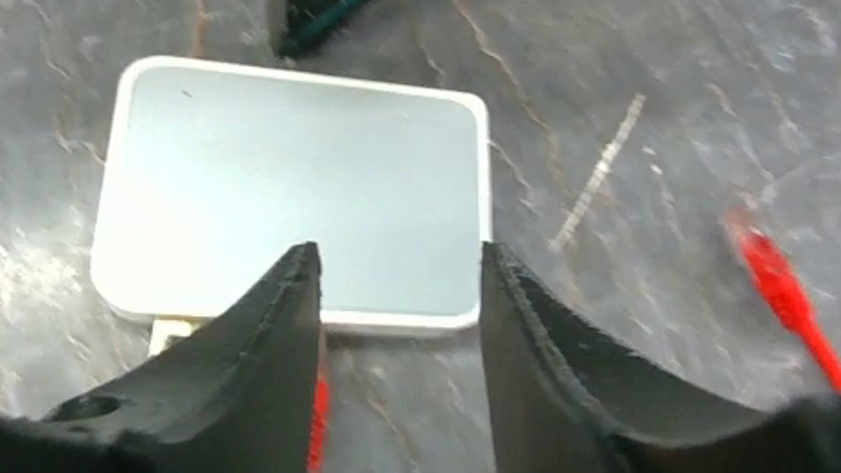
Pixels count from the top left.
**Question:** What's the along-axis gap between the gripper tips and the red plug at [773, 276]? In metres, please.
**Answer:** 0.049

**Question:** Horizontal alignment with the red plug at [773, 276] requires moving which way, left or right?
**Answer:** right

